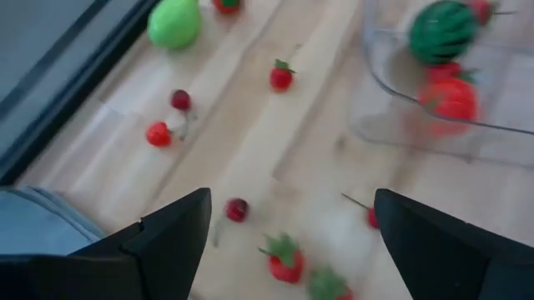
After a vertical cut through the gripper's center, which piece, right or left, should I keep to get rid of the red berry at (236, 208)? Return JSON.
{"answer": "right"}
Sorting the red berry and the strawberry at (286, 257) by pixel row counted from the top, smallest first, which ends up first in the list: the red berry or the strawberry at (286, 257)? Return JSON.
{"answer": "the red berry"}
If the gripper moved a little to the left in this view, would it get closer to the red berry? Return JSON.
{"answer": "yes"}
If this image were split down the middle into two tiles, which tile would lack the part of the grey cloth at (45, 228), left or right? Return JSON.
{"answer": "right"}
